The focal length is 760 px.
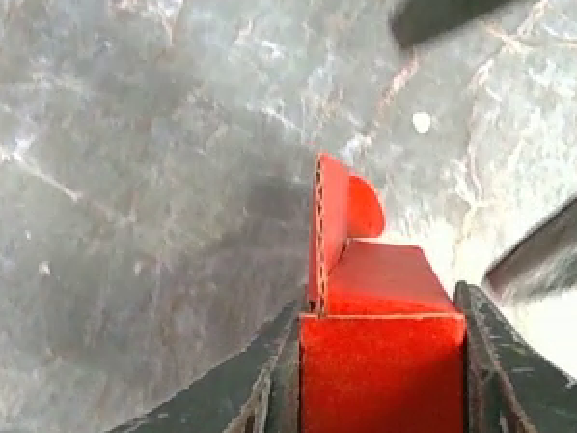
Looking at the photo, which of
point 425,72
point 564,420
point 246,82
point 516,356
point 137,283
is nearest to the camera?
point 564,420

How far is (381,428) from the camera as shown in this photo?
0.357ft

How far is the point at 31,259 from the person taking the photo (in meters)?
0.231

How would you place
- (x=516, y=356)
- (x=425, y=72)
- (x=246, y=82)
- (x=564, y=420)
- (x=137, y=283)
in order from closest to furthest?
(x=564, y=420)
(x=516, y=356)
(x=137, y=283)
(x=246, y=82)
(x=425, y=72)

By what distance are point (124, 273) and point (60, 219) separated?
0.079 ft

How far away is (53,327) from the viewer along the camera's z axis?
229mm

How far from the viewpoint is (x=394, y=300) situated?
0.386ft

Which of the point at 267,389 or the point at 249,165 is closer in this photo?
the point at 267,389

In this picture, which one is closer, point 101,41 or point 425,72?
point 101,41

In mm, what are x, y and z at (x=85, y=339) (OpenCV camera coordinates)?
(-58, 36, 231)

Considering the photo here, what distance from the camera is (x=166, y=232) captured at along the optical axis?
0.243 m

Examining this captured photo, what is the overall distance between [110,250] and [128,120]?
0.041 metres

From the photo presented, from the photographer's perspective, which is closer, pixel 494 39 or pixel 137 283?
pixel 137 283

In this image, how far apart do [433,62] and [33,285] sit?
0.517 feet

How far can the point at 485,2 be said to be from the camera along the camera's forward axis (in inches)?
7.75

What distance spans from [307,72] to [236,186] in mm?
49

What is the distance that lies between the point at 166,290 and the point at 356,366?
138 millimetres

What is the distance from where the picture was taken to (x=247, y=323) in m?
0.245

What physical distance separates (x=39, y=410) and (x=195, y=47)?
12.1cm

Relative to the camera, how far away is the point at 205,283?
24.4 centimetres

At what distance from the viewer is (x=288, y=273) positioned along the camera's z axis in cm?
25.2

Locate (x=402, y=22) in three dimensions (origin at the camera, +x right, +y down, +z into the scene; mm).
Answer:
(30, -51, 198)

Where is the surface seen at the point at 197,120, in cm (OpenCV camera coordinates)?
(-2.9, -3.1, 25.1)
